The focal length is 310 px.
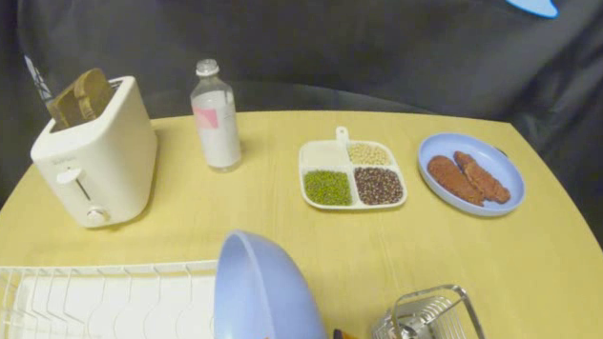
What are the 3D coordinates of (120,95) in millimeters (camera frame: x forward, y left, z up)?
(413, 276, 142)

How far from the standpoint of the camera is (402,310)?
10.52 inches

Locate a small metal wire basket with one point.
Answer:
(434,334)

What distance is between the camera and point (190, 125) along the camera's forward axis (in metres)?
0.63

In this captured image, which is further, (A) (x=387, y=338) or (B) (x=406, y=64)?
(B) (x=406, y=64)

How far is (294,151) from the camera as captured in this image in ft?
1.82

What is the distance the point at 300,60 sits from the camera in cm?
74.4

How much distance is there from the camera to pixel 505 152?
1.952ft

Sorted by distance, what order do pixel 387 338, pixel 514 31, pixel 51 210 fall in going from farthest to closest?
pixel 514 31 → pixel 51 210 → pixel 387 338

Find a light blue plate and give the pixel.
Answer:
[268,309]

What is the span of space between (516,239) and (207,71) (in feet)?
1.81

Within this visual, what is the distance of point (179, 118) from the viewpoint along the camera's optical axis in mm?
660

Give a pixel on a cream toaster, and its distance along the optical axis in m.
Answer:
(98,156), 0.329 m

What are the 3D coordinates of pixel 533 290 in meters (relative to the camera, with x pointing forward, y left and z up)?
(0.326, -0.338, -0.187)

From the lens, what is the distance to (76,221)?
0.37 m

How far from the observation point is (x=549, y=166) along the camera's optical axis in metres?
0.83

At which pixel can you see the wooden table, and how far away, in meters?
(556,280), 0.337 meters

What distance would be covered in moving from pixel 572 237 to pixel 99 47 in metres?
1.18

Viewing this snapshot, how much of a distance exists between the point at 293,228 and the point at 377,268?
0.419 ft

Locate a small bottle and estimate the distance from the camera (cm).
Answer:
[216, 117], 44.1 cm

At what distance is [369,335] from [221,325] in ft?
0.56

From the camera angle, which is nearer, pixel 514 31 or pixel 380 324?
pixel 380 324
